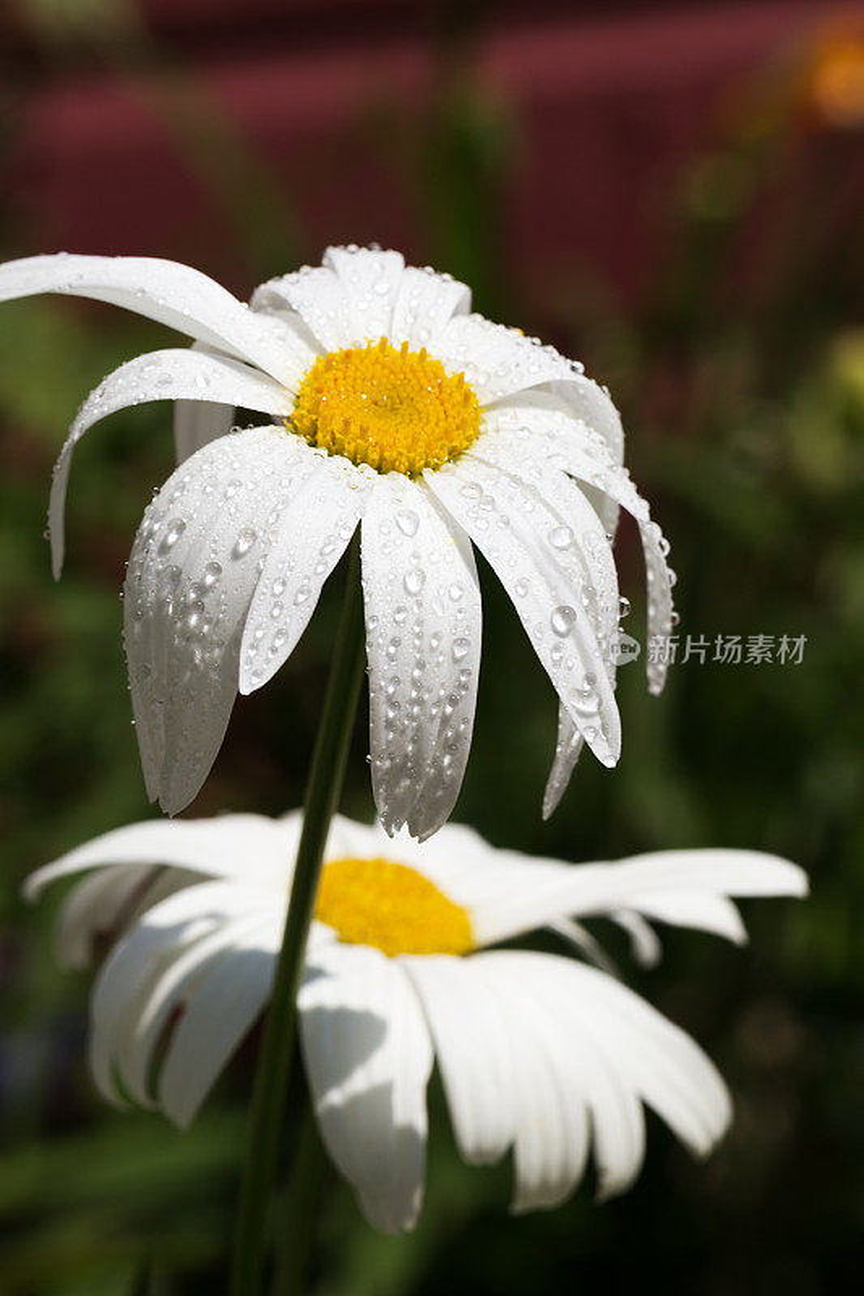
Tip to tip, the flower disc florets @ [386, 409] measures about 0.019 meters.
The longest visible dimension of the white petal @ [200, 596] is 0.035 meters.
The camera sees the flower disc florets @ [386, 409] at a depth of 0.244 meters.
